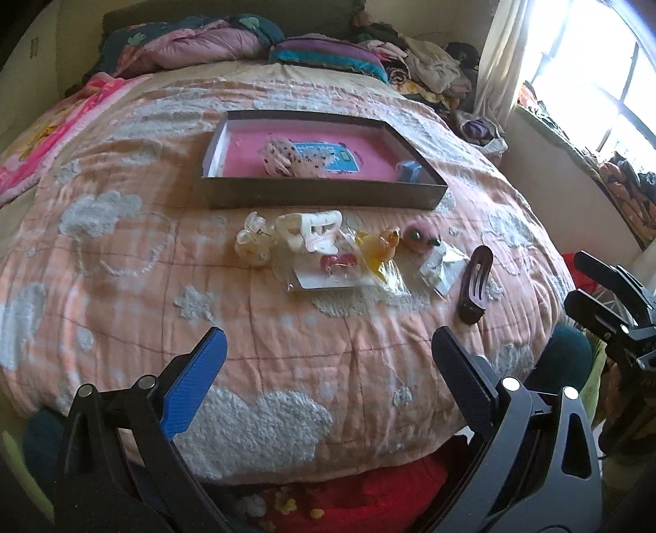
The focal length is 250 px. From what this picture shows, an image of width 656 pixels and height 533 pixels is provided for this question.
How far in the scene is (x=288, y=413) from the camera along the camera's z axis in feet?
0.532

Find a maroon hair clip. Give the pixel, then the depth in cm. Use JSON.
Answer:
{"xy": [476, 285], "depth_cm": 25.5}

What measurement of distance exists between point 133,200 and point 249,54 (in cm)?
123.4

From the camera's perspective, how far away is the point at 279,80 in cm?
61.2

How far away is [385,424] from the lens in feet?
0.592

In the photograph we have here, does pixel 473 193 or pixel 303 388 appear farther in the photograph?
pixel 473 193

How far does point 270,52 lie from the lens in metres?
0.887

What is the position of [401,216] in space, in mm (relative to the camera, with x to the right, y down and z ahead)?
(93, -56, 305)

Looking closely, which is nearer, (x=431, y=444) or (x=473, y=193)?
(x=431, y=444)

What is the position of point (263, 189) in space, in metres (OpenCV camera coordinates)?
(-0.066, -0.073, 0.245)

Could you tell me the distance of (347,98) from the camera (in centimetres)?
63.2

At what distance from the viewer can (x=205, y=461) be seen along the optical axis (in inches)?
5.31

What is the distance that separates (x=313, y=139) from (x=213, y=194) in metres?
0.227

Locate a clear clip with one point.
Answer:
(252, 242)

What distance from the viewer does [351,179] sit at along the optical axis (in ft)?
0.850

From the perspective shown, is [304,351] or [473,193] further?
[473,193]

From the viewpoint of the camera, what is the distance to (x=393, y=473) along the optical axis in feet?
0.653

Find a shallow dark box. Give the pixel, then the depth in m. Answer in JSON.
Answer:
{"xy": [324, 197], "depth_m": 0.273}

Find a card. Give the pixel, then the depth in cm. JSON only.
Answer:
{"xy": [441, 271], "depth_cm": 25.1}

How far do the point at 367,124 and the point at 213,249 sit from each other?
376 millimetres

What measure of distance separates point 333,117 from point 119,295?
1.408ft
